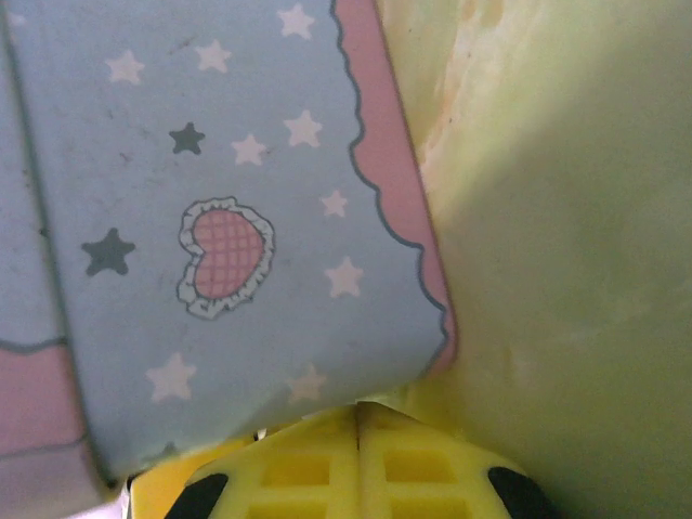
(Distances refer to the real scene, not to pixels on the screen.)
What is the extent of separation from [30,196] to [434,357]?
71 millimetres

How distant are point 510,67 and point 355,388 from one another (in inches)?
2.16

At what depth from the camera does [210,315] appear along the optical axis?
0.067 metres

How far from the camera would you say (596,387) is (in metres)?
0.051

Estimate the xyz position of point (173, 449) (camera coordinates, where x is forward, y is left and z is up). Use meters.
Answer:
(0.066, 0.027, -0.030)

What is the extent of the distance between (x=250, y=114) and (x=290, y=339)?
0.129ft

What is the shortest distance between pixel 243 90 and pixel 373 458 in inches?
2.59

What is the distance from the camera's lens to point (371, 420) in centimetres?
8.1

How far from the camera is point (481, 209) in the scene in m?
0.065

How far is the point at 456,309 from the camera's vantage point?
7.6cm

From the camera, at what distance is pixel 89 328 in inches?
2.47

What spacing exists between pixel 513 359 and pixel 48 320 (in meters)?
0.070

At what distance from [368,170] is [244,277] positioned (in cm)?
2.9

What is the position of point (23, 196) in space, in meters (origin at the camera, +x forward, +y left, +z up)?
(0.063, 0.049, 0.009)

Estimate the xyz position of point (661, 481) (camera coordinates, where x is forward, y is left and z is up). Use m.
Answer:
(0.046, -0.035, -0.024)

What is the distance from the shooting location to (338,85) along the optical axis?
76 mm

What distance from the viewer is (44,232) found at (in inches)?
2.50

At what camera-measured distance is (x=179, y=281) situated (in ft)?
0.218
